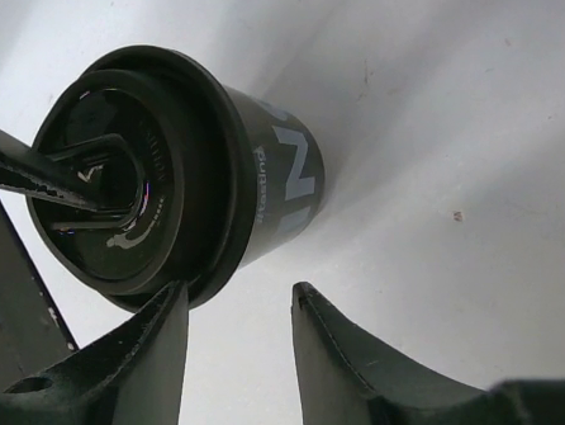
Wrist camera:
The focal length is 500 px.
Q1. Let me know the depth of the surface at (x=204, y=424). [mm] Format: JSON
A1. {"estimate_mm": 276}

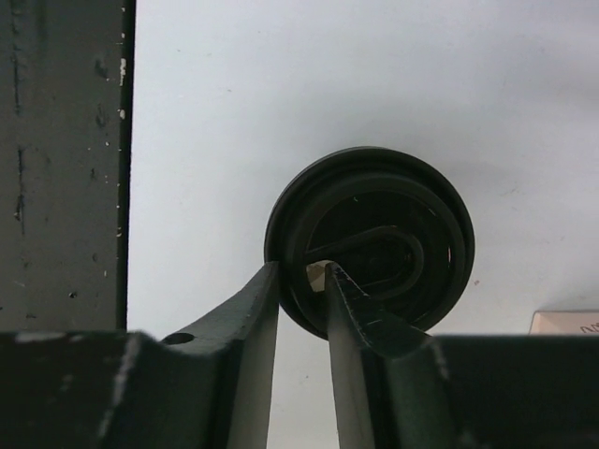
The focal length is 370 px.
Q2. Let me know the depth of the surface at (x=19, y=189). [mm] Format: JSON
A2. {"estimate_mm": 228}

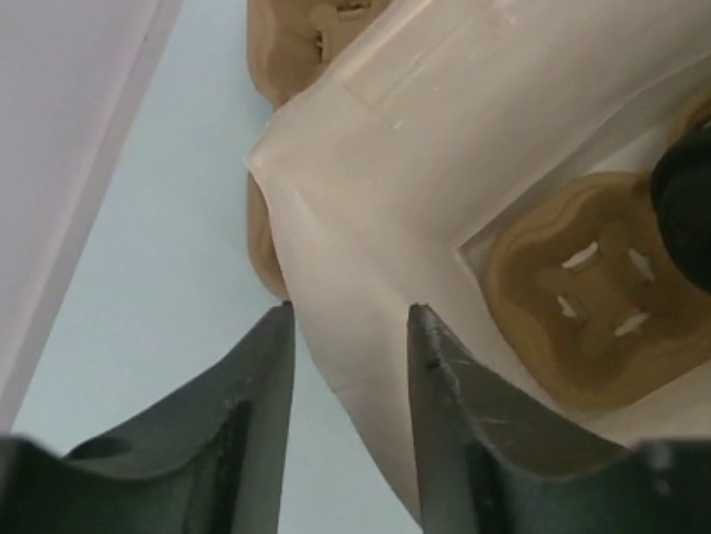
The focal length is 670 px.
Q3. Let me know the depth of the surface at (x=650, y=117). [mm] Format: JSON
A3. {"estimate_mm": 334}

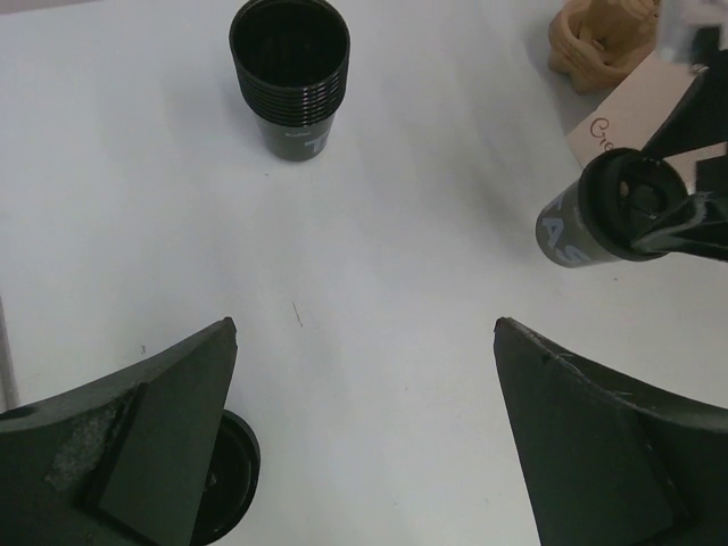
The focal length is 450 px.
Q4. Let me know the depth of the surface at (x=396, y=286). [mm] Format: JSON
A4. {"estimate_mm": 438}

